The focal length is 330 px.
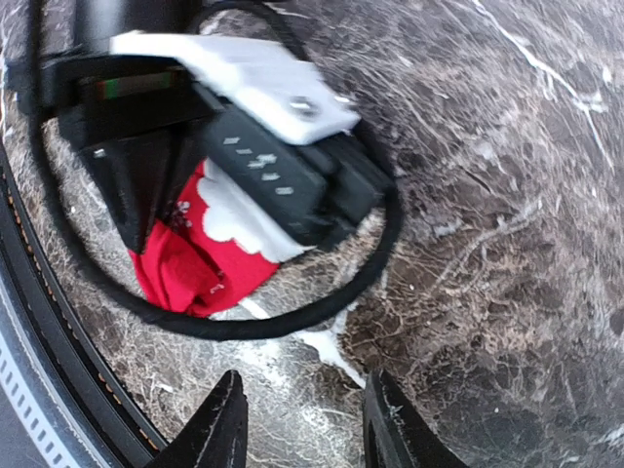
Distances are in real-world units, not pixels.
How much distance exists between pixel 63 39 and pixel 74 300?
248 millimetres

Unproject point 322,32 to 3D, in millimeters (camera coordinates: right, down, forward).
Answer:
(12, -126, 183)

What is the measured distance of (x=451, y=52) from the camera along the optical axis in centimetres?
17.0

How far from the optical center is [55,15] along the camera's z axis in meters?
0.24

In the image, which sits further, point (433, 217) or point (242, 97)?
point (433, 217)

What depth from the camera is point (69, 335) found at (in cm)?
18.1

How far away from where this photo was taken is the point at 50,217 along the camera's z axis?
7.67 inches

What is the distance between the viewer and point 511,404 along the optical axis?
13.8cm

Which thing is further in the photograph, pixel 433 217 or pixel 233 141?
pixel 433 217

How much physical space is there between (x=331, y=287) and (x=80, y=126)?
0.420ft

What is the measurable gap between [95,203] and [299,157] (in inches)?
6.87

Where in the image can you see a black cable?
(293, 316)

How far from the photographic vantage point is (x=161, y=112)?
10.5cm

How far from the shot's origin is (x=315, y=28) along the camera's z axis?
185 millimetres

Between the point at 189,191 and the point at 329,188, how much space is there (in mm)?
115

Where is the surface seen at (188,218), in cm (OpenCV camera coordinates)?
(-6.1, -0.8, 17.1)

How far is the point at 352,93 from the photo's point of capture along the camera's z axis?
174 millimetres

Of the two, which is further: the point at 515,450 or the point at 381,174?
the point at 515,450
